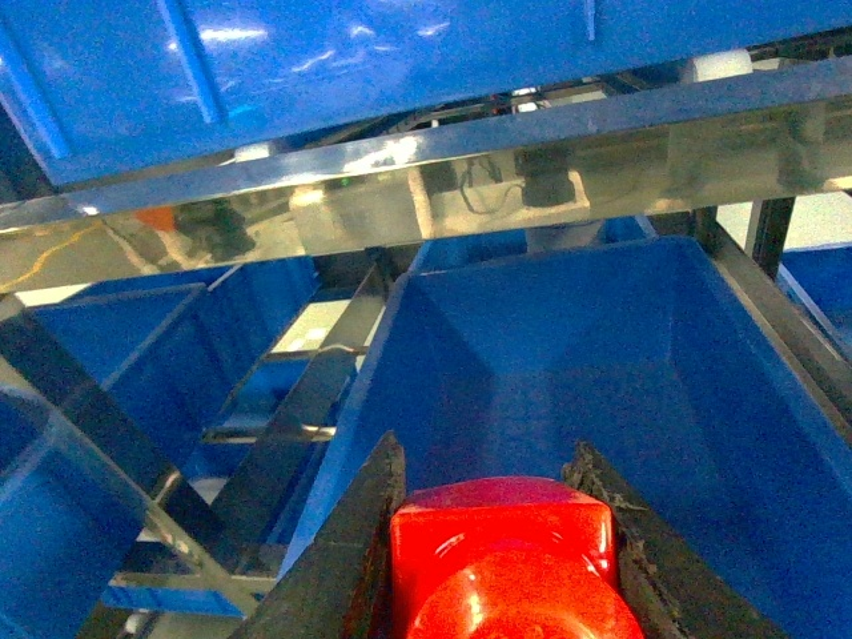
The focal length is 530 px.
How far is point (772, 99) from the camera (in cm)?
19.2
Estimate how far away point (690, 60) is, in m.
0.228
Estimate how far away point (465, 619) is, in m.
0.062
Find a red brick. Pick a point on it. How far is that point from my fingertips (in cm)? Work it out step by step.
Where the fingertips would meet: pixel (480, 447), depth: about 10.1 cm
Red brick: pixel (506, 554), depth: about 6.6 cm
Ahead = object depth - fingertip depth = 6.6 - 10.1 = -3.5 cm
Right of the fingertips: about 0.0 cm
Down from the fingertips: about 0.6 cm
Straight-line distance = sqrt(ahead^2 + right^2 + down^2) = sqrt((-3.5)^2 + 0.0^2 + 0.6^2) = 3.6 cm
